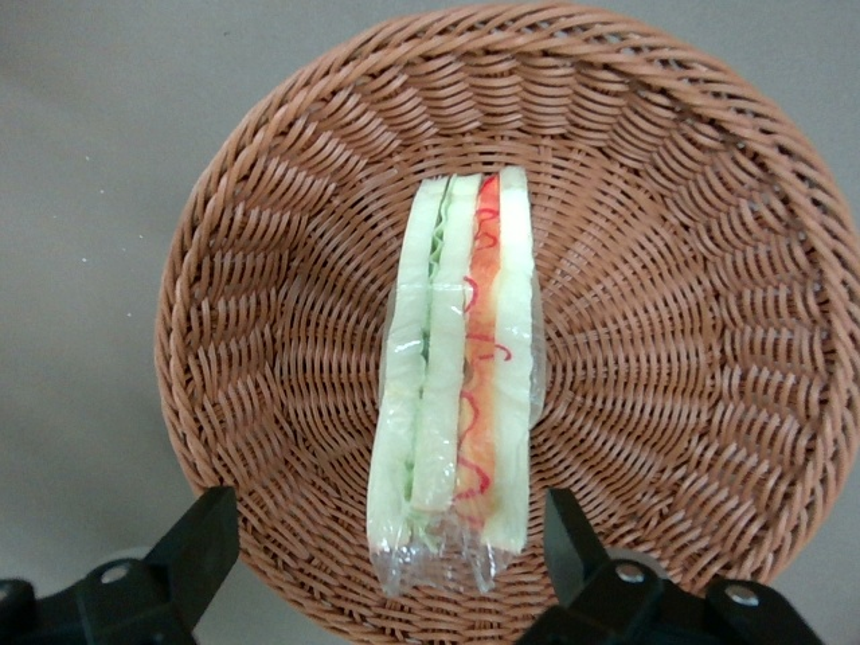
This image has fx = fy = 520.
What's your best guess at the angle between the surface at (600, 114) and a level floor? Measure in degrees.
about 64 deg
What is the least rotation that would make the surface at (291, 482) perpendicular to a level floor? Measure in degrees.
about 28 deg
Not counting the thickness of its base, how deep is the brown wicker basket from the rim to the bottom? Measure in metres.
about 0.048 meters
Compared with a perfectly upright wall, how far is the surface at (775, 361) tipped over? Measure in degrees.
about 27 deg
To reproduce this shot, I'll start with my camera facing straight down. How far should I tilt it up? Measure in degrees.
about 14 deg
